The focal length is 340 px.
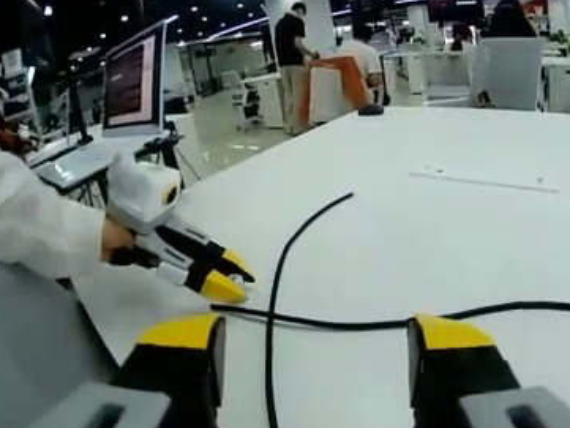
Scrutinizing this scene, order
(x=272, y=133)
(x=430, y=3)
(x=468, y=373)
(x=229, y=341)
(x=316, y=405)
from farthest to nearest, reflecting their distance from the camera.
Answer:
(x=272, y=133) → (x=430, y=3) → (x=229, y=341) → (x=316, y=405) → (x=468, y=373)

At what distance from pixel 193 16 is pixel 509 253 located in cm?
585.4

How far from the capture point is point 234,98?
4.52m

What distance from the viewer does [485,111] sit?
91.2 centimetres

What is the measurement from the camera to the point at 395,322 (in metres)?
0.30

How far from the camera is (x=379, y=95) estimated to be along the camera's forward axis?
271.2 centimetres

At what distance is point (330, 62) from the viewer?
2524 mm

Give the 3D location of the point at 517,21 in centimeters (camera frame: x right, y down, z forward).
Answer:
(172.2, -140.3, 171.9)

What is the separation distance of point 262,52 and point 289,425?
5960 mm

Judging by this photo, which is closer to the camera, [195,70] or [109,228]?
[109,228]

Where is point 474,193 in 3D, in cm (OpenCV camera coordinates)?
(30.6, -2.7, 47.7)

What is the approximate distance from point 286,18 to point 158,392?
12.505 feet

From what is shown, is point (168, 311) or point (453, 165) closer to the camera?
point (168, 311)

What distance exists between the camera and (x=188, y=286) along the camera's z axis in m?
0.34

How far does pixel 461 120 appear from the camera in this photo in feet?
2.79

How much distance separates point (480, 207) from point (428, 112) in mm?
683

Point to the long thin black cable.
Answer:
(269, 376)

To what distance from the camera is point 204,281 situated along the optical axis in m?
0.34
